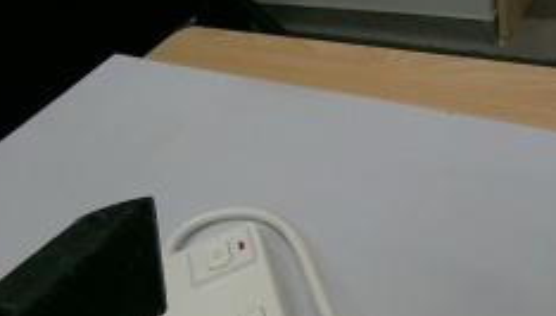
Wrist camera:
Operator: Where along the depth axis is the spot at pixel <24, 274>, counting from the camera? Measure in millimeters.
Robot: 72 mm
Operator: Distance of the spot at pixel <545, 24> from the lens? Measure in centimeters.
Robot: 139.2 cm
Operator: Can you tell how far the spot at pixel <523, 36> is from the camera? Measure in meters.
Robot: 1.380 m
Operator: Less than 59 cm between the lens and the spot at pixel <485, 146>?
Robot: yes
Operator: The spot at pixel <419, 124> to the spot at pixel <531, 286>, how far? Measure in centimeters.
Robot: 15.0 cm
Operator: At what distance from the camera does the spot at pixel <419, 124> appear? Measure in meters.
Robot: 0.363 m
